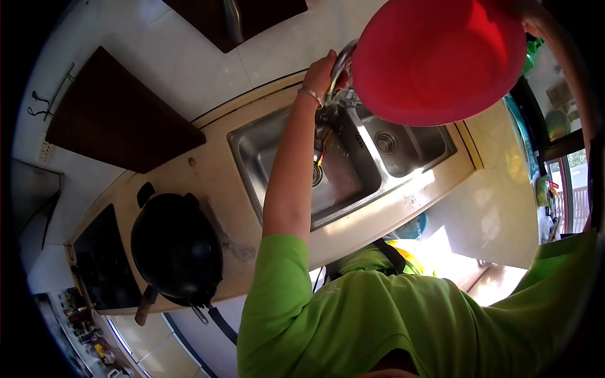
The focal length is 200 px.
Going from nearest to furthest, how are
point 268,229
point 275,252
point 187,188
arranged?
point 275,252, point 268,229, point 187,188

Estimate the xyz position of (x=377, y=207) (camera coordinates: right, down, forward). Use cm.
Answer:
(19.3, 6.8, 51.0)

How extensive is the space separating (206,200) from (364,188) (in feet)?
1.837

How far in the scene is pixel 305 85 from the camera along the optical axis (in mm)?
312

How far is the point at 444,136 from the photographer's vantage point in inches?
22.14

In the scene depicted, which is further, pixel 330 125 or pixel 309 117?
pixel 330 125

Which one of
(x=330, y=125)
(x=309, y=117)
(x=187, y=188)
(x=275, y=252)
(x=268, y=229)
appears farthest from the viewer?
(x=330, y=125)

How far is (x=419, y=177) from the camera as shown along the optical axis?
539 mm

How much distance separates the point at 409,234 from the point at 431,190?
58.2 centimetres

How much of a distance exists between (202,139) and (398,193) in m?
0.606

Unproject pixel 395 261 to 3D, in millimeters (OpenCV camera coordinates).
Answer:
(196, 175, 376)

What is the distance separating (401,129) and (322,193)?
1.390ft

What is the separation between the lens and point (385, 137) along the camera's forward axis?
30.59 inches

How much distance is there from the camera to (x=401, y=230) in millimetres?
1013

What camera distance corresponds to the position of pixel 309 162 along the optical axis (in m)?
0.319

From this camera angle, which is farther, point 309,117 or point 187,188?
point 187,188

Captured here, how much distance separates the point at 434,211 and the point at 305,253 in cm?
104.6

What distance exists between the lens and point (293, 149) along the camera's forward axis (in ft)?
0.991

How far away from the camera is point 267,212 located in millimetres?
279

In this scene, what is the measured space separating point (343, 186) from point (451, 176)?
0.415m

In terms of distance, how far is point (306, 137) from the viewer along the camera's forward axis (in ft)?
1.040

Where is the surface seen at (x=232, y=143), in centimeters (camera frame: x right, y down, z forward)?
(-23.1, -12.1, 56.5)
